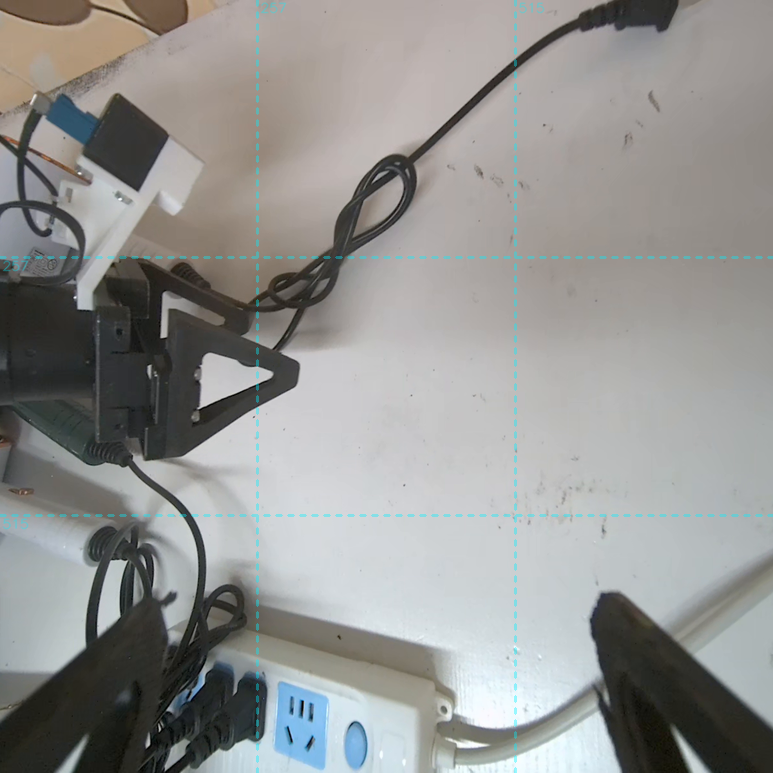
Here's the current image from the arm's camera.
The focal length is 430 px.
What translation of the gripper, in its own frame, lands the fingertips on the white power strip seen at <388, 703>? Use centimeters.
right 0.8cm; down 14.8cm; forward 6.6cm

